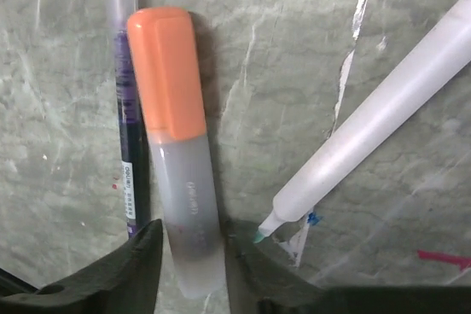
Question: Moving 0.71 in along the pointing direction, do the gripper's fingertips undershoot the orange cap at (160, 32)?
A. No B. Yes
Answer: B

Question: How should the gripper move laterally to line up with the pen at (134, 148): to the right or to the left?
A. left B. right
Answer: A

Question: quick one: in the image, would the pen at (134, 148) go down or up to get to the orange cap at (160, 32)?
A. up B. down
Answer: A

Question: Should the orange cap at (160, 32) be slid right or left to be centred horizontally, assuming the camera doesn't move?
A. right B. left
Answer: A

